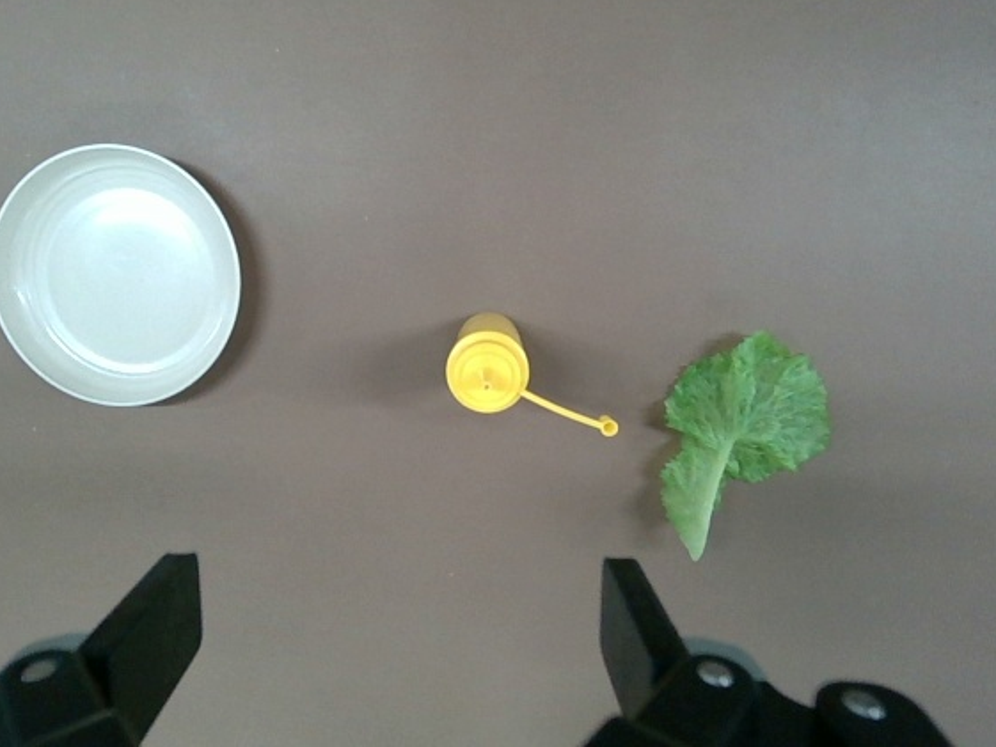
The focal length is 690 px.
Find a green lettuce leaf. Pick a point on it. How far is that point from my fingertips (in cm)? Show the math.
Where the fingertips would meet: pixel (406, 574), depth: about 16.4 cm
Green lettuce leaf: pixel (750, 410), depth: about 50.3 cm
Ahead = object depth - fingertip depth = 50.3 - 16.4 = 33.9 cm
Right of the fingertips: about 23.0 cm
Down from the fingertips: about 0.4 cm
Straight-line distance = sqrt(ahead^2 + right^2 + down^2) = sqrt(33.9^2 + 23.0^2 + 0.4^2) = 41.0 cm
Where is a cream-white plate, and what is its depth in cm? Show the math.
Position in the image: (114, 254)
Edges: (20, 181), (207, 368)
Apparent span = sqrt((207 - 20)^2 + (368 - 181)^2) = 264 px
True span: about 19.8 cm
Distance = focal length * true span / apparent span = 690 * 19.8 / 264 = 51.8 cm
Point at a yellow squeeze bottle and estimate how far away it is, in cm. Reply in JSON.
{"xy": [489, 366], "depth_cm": 37.9}
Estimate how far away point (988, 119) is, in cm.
48.9
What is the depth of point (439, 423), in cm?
54.1
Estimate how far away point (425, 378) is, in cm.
53.7
